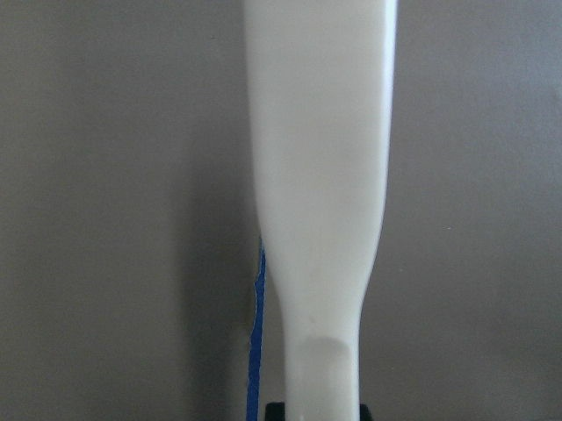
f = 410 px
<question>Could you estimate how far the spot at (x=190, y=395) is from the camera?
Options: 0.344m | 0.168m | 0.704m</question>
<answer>0.344m</answer>
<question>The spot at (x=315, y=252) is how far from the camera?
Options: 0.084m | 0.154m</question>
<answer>0.154m</answer>
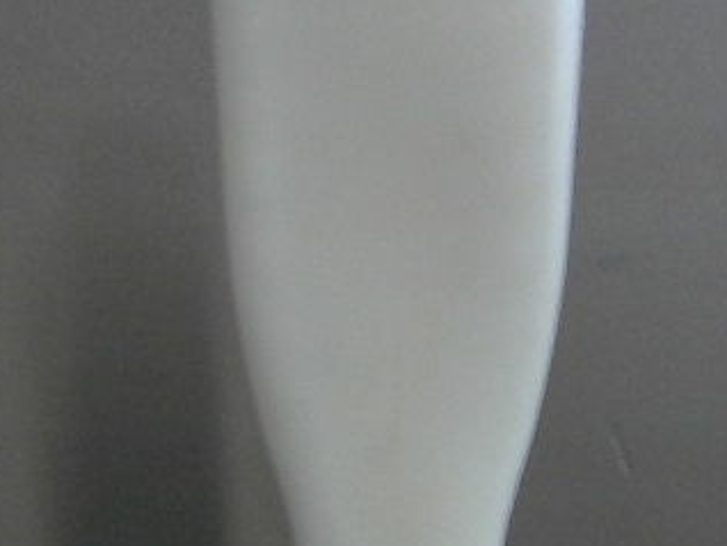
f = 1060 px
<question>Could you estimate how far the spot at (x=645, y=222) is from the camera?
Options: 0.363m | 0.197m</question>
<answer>0.363m</answer>
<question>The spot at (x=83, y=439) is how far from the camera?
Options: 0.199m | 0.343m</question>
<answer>0.343m</answer>
